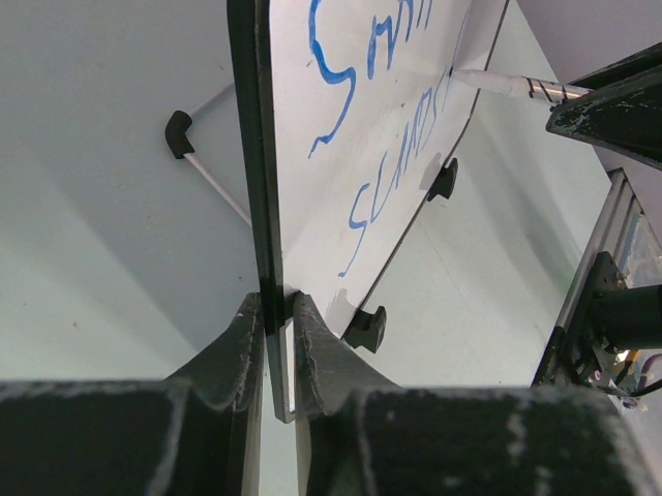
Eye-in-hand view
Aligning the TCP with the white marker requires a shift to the right.
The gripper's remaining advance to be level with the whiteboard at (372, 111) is 48 millimeters.
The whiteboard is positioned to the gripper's right.
